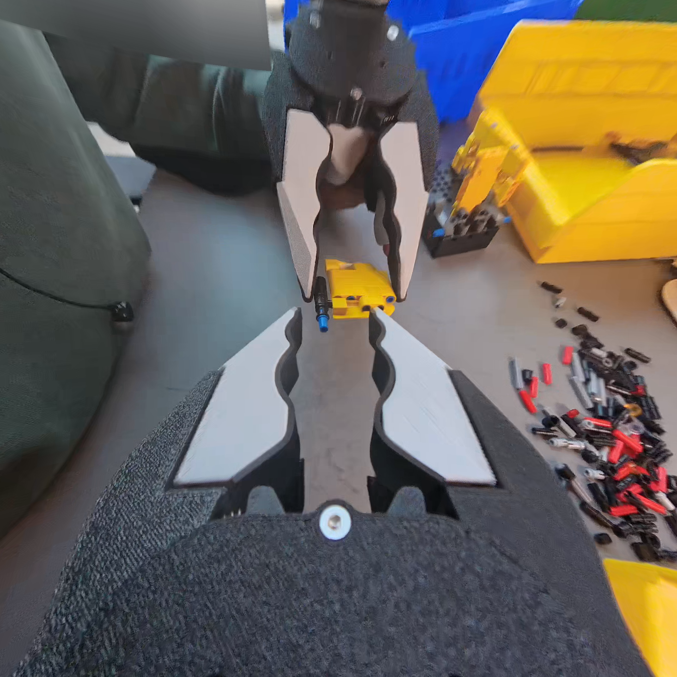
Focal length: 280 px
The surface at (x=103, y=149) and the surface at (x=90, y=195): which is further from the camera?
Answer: surface at (x=103, y=149)
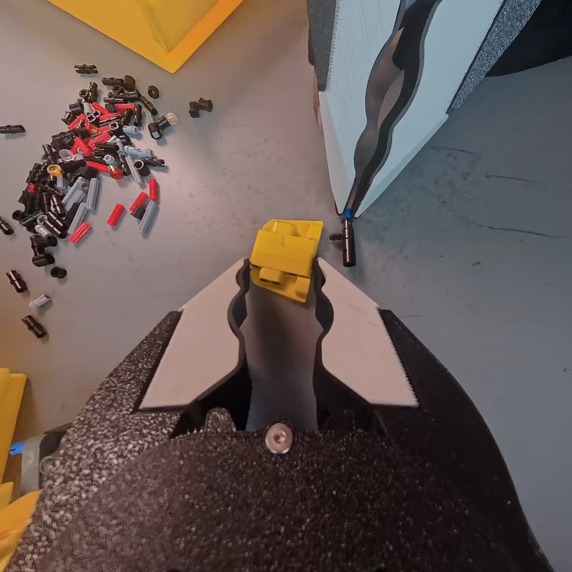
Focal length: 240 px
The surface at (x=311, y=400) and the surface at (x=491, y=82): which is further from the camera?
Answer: surface at (x=491, y=82)
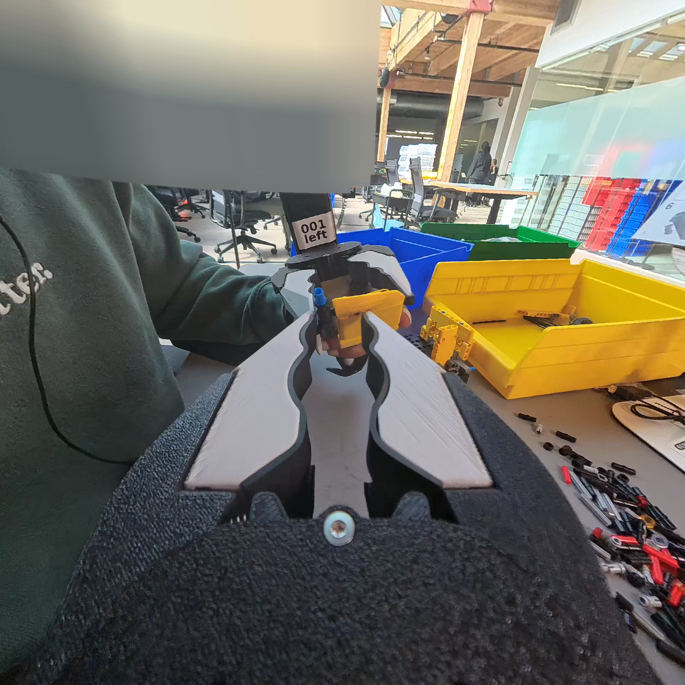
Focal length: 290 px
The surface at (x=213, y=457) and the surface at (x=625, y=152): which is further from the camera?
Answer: surface at (x=625, y=152)
